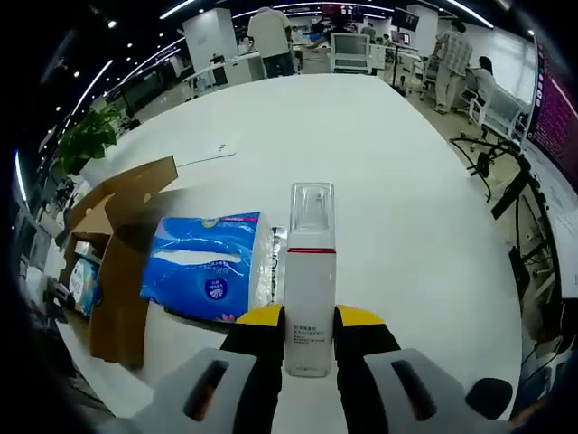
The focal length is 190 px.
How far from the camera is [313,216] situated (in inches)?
4.36

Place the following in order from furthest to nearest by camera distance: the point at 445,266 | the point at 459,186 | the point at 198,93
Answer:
the point at 198,93, the point at 459,186, the point at 445,266

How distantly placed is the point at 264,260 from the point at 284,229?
0.06 meters

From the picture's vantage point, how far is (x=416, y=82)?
2.27 m

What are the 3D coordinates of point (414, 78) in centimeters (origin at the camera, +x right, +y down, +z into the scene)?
(197.2, -254.0, 223.1)

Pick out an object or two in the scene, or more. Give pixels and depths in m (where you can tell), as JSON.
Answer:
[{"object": "clear cap", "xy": [312, 215]}, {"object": "white table", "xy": [379, 163], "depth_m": 0.277}, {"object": "box", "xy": [113, 244]}]

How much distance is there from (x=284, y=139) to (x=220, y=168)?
12.8cm

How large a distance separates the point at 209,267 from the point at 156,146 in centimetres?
56.0

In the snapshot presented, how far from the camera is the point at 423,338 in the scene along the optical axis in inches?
5.38

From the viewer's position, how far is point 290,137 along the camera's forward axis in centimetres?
33.5

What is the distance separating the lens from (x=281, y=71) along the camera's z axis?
6.563 ft

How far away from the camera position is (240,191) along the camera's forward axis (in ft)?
0.88

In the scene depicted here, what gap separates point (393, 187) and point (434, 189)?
2.92 inches

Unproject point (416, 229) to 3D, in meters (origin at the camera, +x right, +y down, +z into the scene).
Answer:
(0.140, 0.010, 0.207)

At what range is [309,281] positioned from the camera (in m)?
0.10

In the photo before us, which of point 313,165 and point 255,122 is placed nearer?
point 313,165

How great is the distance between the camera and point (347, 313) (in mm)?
92

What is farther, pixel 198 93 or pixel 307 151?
pixel 198 93
